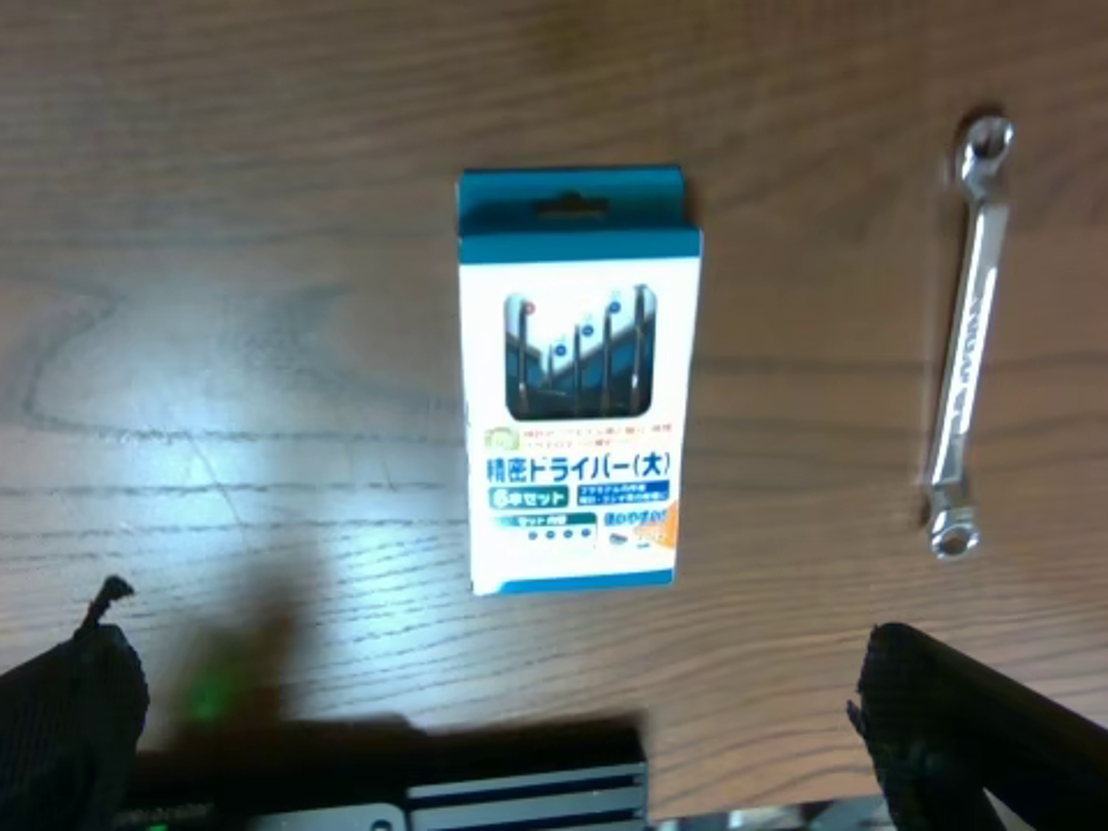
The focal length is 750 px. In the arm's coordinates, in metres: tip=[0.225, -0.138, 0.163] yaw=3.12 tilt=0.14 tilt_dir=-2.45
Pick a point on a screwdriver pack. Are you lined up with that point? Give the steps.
Screwdriver pack: at (580, 241)
Going straight down, the gripper lands at: (443, 344)
Gap right in the picture ≈ 0.042 m
Gap up in the picture ≈ 0.038 m
Picture right, in the arm's axes = (cos(yaw), sin(yaw)) = (cos(3.12), sin(3.12)) = (-1.000, 0.022)
Picture up, in the arm's axes = (-sin(yaw), cos(yaw)) = (-0.022, -1.000)
Move = gap right * picture right + gap up * picture up = 0.042 * (-1.000, 0.022) + 0.038 * (-0.022, -1.000) = (-0.043, -0.037) m
New position = tip + move = (0.225, -0.138) + (-0.043, -0.037) = (0.182, -0.175) m
Length of the move = sqrt((-0.043)^2 + (-0.037)^2) = 0.057 m
Lined up (within 0.02 m)? 0.057 >= 0.02, so no
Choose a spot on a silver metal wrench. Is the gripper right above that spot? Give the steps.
Silver metal wrench: at (986, 146)
Going straight down, the gripper lands at: (443, 344)
Gap right in the picture ≈ 0.181 m
Gap up in the picture ≈ 0.067 m
Picture right, in the arm's axes = (cos(yaw), sin(yaw)) = (cos(3.12), sin(3.12)) = (-1.000, 0.022)
Picture up, in the arm's axes = (-sin(yaw), cos(yaw)) = (-0.022, -1.000)
Move = gap right * picture right + gap up * picture up = 0.181 * (-1.000, 0.022) + 0.067 * (-0.022, -1.000) = (-0.182, -0.063) m
New position = tip + move = (0.225, -0.138) + (-0.182, -0.063) = (0.043, -0.201) m
Length of the move = sqrt((-0.182)^2 + (-0.063)^2) = 0.193 m
Lined up (within 0.02 m)? 0.193 >= 0.02, so no
